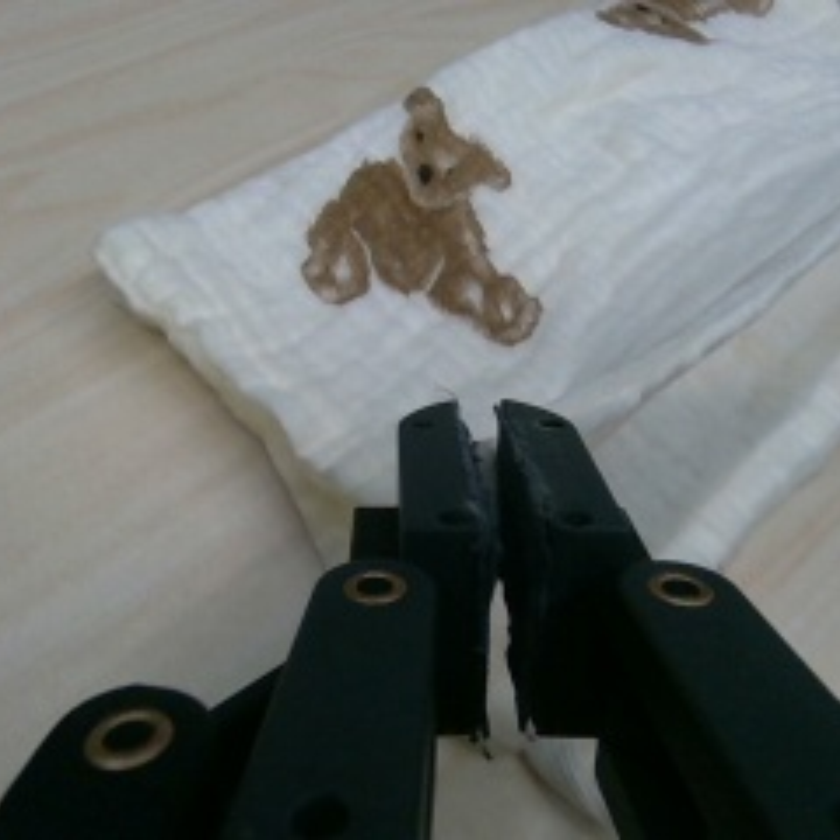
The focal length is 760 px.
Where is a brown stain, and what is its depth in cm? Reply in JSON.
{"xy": [393, 229], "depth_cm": 19.3}
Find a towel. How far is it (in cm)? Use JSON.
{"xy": [575, 239], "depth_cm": 20.3}
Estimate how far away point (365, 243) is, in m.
0.190
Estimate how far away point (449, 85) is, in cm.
22.3
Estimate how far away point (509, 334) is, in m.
0.182
